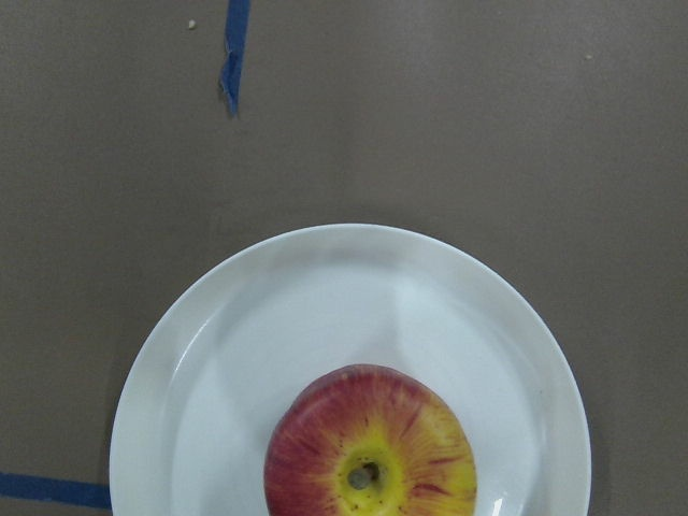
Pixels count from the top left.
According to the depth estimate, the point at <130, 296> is 22 centimetres from the camera.
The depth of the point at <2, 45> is 22 centimetres.
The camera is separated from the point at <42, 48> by 22 centimetres.
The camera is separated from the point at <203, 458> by 20 centimetres.
